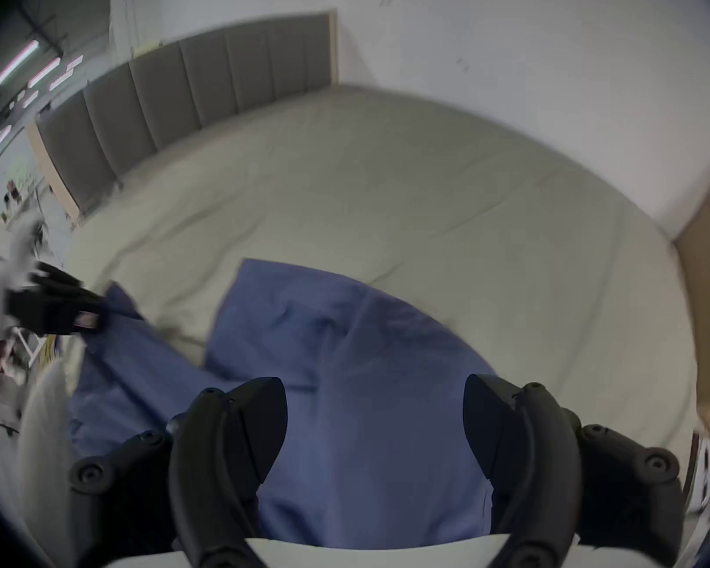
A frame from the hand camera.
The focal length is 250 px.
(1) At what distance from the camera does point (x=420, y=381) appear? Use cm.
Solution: 18.6cm
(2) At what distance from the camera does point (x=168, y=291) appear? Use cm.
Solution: 23.8cm
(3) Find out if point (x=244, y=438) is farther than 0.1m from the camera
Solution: no
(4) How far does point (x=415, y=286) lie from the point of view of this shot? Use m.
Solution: 0.235m
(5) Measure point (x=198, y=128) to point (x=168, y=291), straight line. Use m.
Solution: 0.703m
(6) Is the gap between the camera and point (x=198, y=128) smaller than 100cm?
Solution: yes
